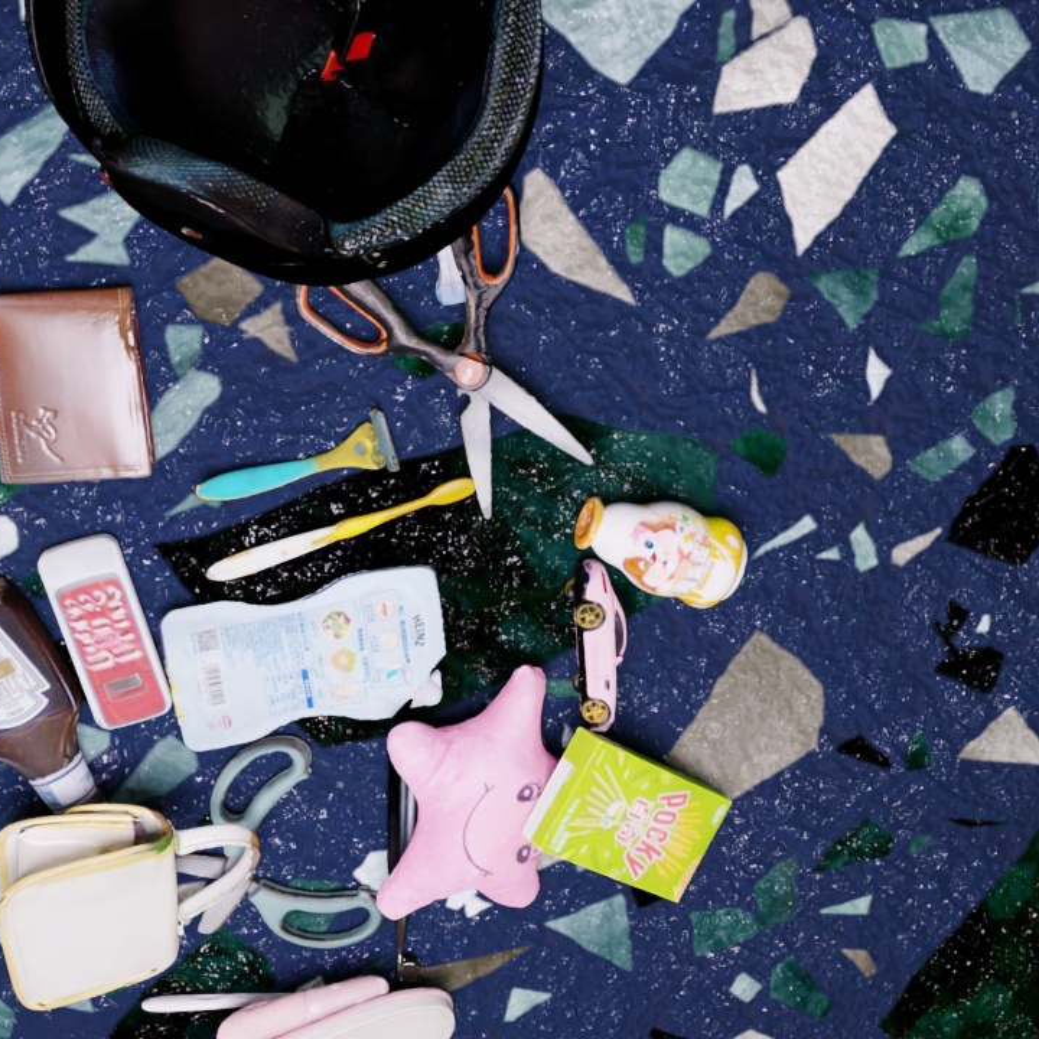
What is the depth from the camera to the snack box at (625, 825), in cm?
92.3
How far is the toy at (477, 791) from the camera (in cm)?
92.3
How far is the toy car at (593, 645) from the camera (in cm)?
90.6
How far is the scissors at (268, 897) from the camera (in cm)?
96.0
